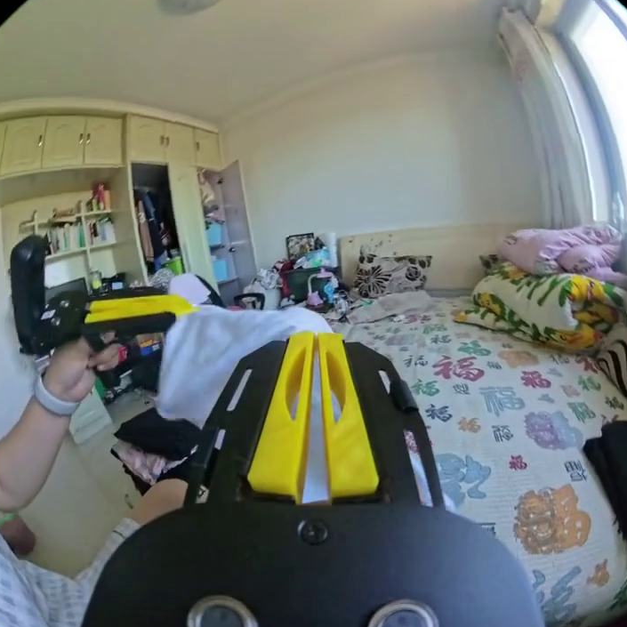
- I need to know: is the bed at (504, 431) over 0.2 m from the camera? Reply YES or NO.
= YES.
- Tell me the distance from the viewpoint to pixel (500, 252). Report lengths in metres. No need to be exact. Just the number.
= 1.4
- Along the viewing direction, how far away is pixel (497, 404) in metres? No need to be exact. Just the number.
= 0.6
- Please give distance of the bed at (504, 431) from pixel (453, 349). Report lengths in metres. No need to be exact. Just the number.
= 0.5
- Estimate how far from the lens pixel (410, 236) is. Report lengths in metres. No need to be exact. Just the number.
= 2.0
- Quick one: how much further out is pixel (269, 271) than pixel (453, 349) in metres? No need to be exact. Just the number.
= 1.4
